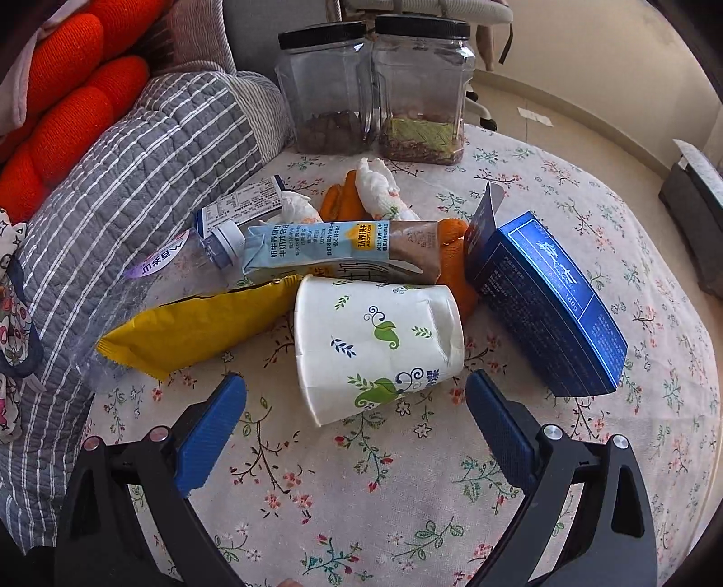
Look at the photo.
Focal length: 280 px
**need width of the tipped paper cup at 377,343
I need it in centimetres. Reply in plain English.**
The tipped paper cup at 377,343 is roughly 8.0 centimetres across.

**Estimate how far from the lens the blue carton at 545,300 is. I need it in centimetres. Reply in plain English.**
From the viewpoint of this photo, the blue carton at 545,300 is 11.8 centimetres away.

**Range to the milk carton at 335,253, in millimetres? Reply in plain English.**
The milk carton at 335,253 appears at a camera distance of 149 millimetres.

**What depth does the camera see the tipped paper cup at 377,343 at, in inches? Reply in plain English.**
The estimated depth of the tipped paper cup at 377,343 from the camera is 5.0 inches.

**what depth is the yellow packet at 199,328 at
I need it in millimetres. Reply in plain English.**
The yellow packet at 199,328 has a depth from the camera of 135 millimetres.

